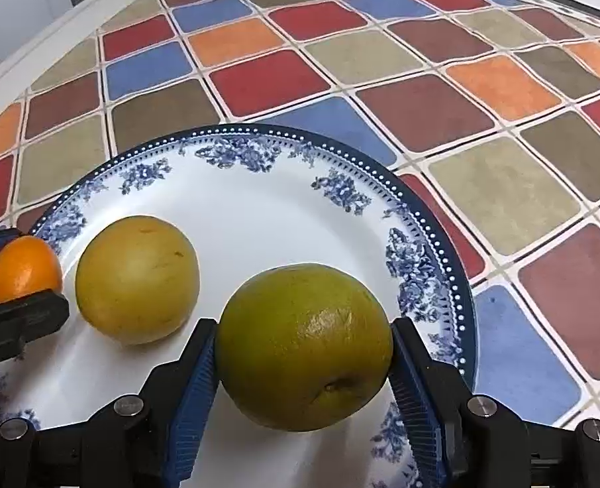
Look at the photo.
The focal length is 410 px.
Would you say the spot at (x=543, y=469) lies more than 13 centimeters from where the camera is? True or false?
false
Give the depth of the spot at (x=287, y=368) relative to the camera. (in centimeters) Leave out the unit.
9.3
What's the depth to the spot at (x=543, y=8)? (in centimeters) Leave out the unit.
34.0
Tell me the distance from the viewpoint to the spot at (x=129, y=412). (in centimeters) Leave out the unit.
7.5
